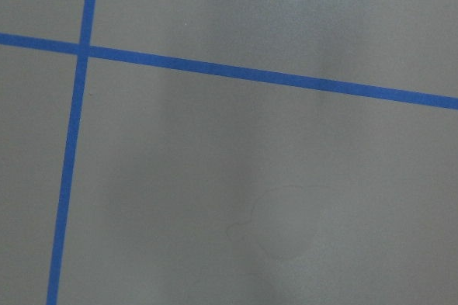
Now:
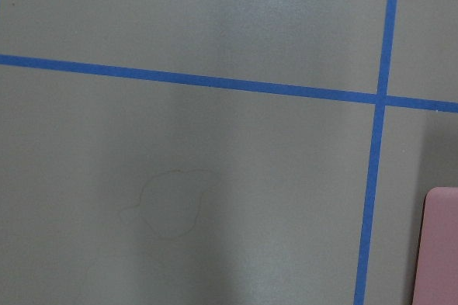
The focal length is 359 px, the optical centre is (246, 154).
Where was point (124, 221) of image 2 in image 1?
[231, 239]
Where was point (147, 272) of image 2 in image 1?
[254, 294]
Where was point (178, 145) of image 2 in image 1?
[295, 157]
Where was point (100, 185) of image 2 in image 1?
[206, 197]
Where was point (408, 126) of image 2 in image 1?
out of view
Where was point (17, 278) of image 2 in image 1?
[112, 294]
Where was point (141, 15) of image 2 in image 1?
[259, 7]
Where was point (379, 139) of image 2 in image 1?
out of view
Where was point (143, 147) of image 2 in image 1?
[255, 158]
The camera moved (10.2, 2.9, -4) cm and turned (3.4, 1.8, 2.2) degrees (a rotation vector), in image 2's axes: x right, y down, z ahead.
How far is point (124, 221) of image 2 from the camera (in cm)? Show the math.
Same point in image 1: (231, 239)
Lens distortion: small
Corrected for the turn = (231, 239) rotated by (-3.4, -1.8, -2.2) degrees = (223, 263)
Shift in x = 223 − 124 = 99 px
Pixels from centre = 223 − 246 = -23 px
Depth = (focal length × move right − pixels from centre × move ahead) ÷ shift = (359 × 10.2 − (-23) × (-4)) ÷ 99 = (3661.8 − 92) ÷ 99 = 3569.8 ÷ 99 = 36.1 cm
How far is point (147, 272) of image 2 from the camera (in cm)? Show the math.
Same point in image 1: (254, 294)
Lens distortion: small
Corrected for the turn = (254, 294) rotated by (-3.4, -1.8, -2.2) degrees = (249, 319)
Shift in x = 249 − 147 = 102 px
Pixels from centre = 249 − 246 = 3 px
Depth = (focal length × move right − pixels from centre × move ahead) ÷ shift = (359 × 10.2 − 3 × (-4)) ÷ 102 = (3661.8 − (-12)) ÷ 102 = 3673.8 ÷ 102 = 36.0 cm
